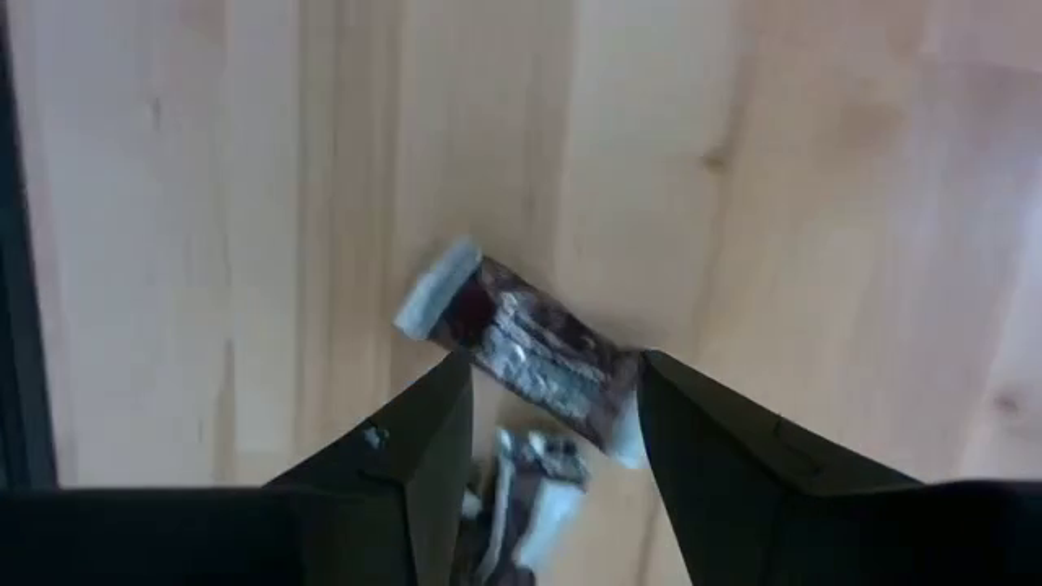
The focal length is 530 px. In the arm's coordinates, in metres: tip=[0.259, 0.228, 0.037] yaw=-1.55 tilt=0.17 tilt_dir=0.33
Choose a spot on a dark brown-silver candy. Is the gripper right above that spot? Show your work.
Dark brown-silver candy: at (525, 339)
Going straight down, the gripper lands at: (566, 336)
Offset right in the image ≈ -0.011 m
Offset up in the image ≈ 0.000 m
Image right, in the arm's axes = (cos(yaw), sin(yaw)) = (cos(-1.55), sin(-1.55)) = (0.021, -1.000)
Image up, in the arm's axes = (-sin(yaw), cos(yaw)) = (1.000, 0.021)
Move = offset right · image right + offset up · image up = -0.011 · (0.021, -1.000) + 0.000 · (1.000, 0.021) = (0.000, 0.011) m
New position = tip + move = (0.259, 0.228) + (0.000, 0.011) = (0.259, 0.239) m
Distance to move = √(0.000² + 0.011²) = 0.011 m
Lined up (within 0.02 m)? 0.011 < 0.02, so yes
